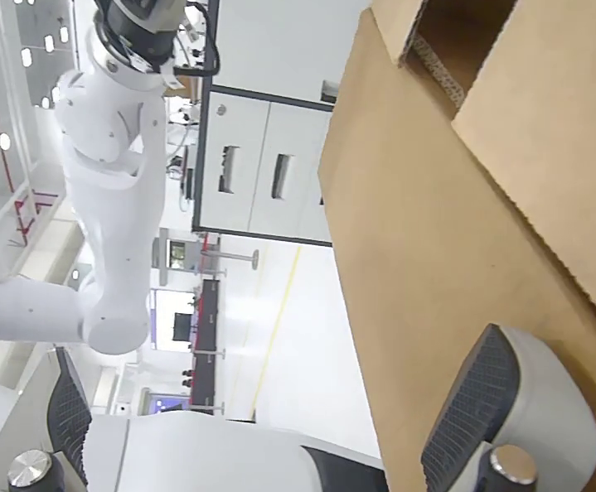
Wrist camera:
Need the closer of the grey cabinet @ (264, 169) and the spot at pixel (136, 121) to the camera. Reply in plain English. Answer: The nearer one is the spot at pixel (136, 121).
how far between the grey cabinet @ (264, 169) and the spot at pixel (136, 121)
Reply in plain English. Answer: It's about 56.4cm.
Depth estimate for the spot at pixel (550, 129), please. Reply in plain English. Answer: 11.6cm.
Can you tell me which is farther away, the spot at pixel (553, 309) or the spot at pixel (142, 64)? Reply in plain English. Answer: The farther one is the spot at pixel (142, 64).
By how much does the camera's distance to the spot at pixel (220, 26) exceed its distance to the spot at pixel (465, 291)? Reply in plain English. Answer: Roughly 67.7cm.
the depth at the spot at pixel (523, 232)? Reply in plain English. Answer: The camera is 12.5cm from the spot at pixel (523, 232).
